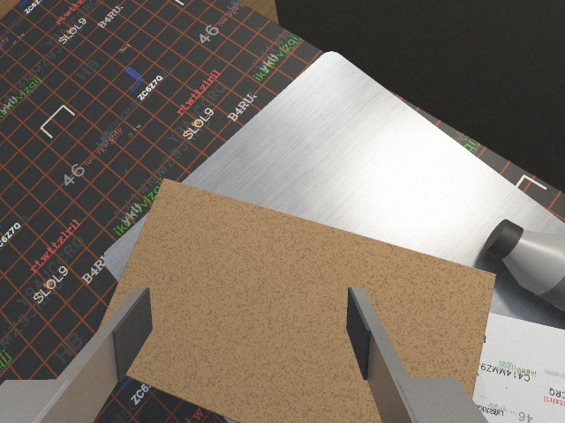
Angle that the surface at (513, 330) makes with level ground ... 0 degrees
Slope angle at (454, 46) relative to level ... 90 degrees
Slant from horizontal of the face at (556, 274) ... 30 degrees
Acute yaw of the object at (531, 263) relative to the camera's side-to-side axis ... 35 degrees
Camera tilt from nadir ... 18 degrees
